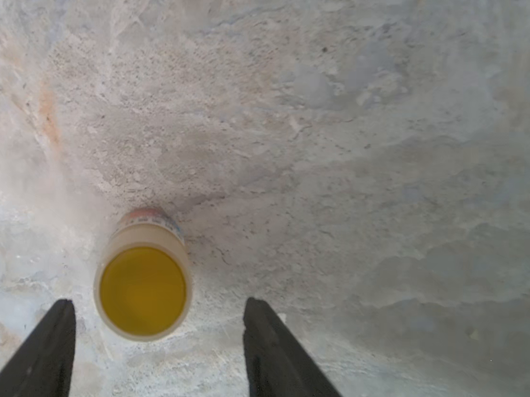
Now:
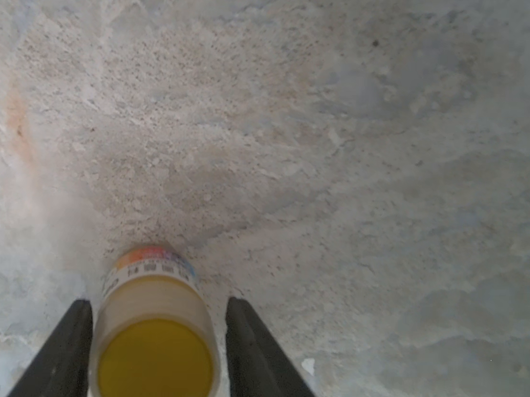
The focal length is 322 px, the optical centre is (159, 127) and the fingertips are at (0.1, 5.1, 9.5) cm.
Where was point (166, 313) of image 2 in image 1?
[152, 242]
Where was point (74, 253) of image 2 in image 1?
[87, 214]
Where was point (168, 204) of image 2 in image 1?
[161, 177]
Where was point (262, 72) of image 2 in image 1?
[234, 73]
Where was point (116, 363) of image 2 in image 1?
[113, 280]
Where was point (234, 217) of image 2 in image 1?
[214, 188]
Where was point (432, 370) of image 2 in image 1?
[392, 330]
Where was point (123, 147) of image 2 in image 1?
[126, 131]
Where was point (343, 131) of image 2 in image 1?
[301, 119]
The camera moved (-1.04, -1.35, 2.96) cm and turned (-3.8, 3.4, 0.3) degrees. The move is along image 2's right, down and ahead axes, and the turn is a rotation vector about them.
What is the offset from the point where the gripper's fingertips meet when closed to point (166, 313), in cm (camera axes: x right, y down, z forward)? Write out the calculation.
In image 1: (152, 242)
Lens distortion: small
Corrected for the turn = (152, 242) rotated by (3.8, -3.4, -0.3) degrees = (134, 219)
Disparity in y = 219 − 313 = -94 px
Pixels from centre = 219 − 127 = 92 px
Depth = (focal length × move down − pixels from centre × move ahead) ÷ disparity = (322 × (-1.35) − 92 × 2.96) ÷ (-94) = (-434.7 − 272.32) ÷ (-94) = -707.02 ÷ (-94) = 7.5 cm
Right of the camera ≈ 0.2 cm
Down from the camera ≈ 4.0 cm
Offset = (right, down, depth) − fingertips = (0.2, 4.0, 7.5) − (0.1, 5.1, 9.5) = (0.1, -1.1, -2.0) cm
Would closing now pinch that exact spot? no
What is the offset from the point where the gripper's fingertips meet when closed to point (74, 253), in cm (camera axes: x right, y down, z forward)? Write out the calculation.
In image 1: (87, 214)
Lens distortion: small
Corrected for the turn = (87, 214) rotated by (3.8, -3.4, -0.3) degrees = (68, 193)
Disparity in y = 193 − 253 = -60 px
Pixels from centre = 193 − 127 = 66 px
Depth = (focal length × move down − pixels from centre × move ahead) ÷ disparity = (322 × (-1.35) − 66 × 2.96) ÷ (-60) = (-434.7 − 195.36) ÷ (-60) = -630.06 ÷ (-60) = 10.5 cm
Right of the camera ≈ -2.8 cm
Down from the camera ≈ 3.8 cm
Offset = (right, down, depth) − fingertips = (-2.8, 3.8, 10.5) − (0.1, 5.1, 9.5) = (-2.9, -1.3, 1.0) cm
Would closing now pinch that exact spot? maybe
